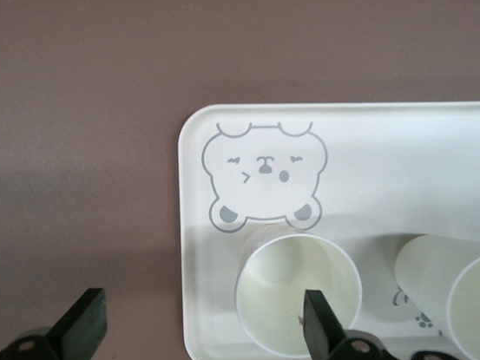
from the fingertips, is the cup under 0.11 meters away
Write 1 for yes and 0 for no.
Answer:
0
